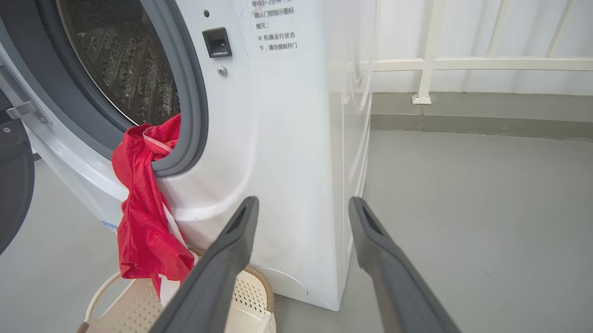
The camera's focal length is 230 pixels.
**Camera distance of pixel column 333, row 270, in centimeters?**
It's about 31.7 centimeters away.

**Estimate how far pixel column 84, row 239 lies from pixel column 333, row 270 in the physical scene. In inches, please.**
It's about 32.0 inches.

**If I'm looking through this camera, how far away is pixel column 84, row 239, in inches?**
Roughly 27.1 inches.

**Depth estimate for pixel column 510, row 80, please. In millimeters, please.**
The depth is 850 millimeters.

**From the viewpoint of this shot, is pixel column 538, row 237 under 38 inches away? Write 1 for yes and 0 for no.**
1

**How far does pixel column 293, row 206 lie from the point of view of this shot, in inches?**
10.2 inches from the camera.

